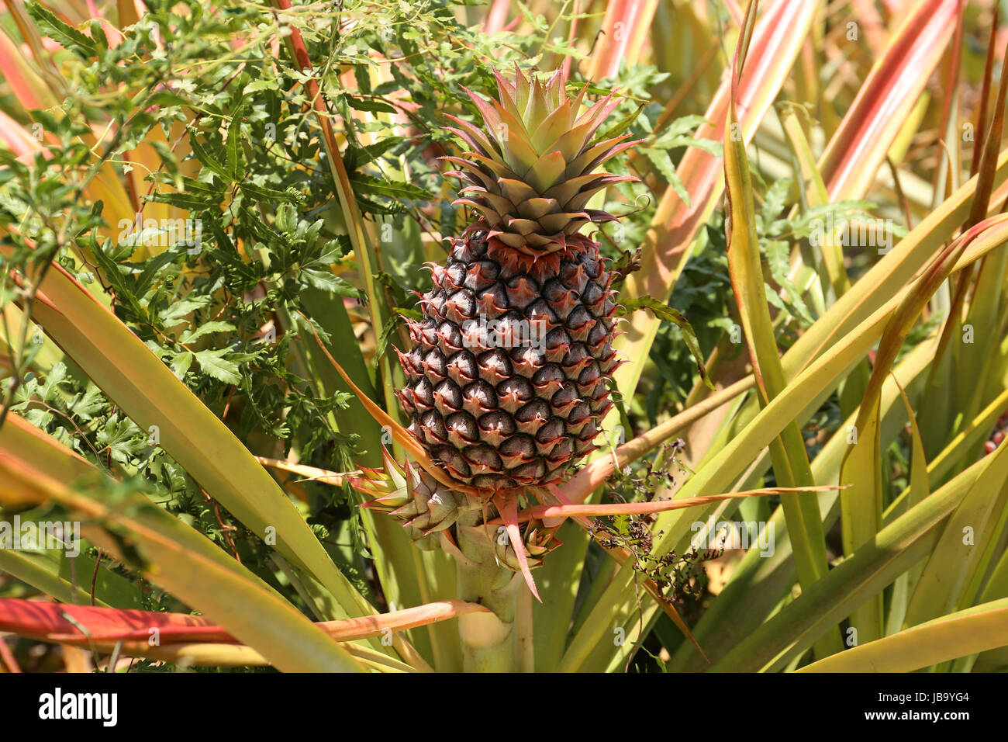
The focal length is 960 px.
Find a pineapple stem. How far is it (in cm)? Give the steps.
Pixel: (490, 594)
Edge pixels: (474, 509), (496, 670)
Apparent span = sqrt((496 - 474)**2 + (670 - 509)**2) = 162 px
True span ~ 8.5 cm
Distance from the camera = focal length * true span / apparent span = 960 * 8.5 / 162 = 50.4 cm
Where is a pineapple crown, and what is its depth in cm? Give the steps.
Pixel: (534, 163)
Edge pixels: (522, 251), (557, 71)
Apparent span = sqrt((557 - 522)**2 + (251 - 71)**2) = 183 px
True span ~ 8.4 cm
Distance from the camera = focal length * true span / apparent span = 960 * 8.4 / 183 = 44.1 cm
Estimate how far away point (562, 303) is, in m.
0.436
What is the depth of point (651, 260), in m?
0.624
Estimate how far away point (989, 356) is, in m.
0.623
